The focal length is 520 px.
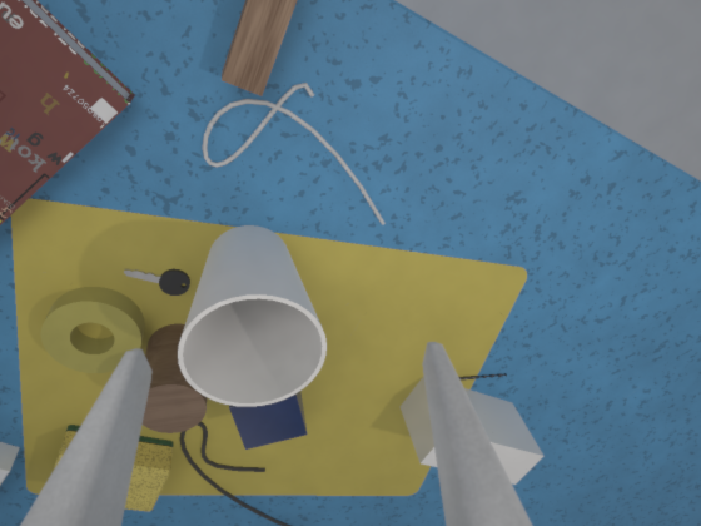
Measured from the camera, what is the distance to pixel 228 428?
0.501m

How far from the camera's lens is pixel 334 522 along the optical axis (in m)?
0.620

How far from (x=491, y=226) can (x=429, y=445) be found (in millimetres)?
204

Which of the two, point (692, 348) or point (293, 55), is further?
point (692, 348)

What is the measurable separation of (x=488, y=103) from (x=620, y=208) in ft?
0.543

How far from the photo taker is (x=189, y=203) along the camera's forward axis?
0.370 metres

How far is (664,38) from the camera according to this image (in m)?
1.149

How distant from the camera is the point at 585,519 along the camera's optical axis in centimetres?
72.7

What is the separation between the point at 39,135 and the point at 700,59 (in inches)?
54.36

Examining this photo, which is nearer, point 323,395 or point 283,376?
point 283,376

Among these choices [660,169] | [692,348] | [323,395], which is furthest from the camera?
[692,348]

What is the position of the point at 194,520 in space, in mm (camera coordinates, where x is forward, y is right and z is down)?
(568, -172, 282)

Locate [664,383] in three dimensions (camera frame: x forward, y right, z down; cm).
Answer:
(59.5, 35.1, 13.5)

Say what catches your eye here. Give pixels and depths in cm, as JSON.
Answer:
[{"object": "block", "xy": [263, 23], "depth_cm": 29.5}, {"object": "book", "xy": [3, 100], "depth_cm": 29.2}, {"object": "key", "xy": [165, 281], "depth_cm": 39.6}, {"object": "cup", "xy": [250, 332], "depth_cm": 38.4}, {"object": "cube", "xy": [271, 421], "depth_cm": 42.8}, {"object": "cylinder", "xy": [169, 386], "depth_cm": 36.8}]

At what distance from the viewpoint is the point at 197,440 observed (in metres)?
0.501

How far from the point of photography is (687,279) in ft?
1.679

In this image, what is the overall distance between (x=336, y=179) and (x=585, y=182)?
0.207 meters

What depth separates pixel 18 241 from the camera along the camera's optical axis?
0.359 m
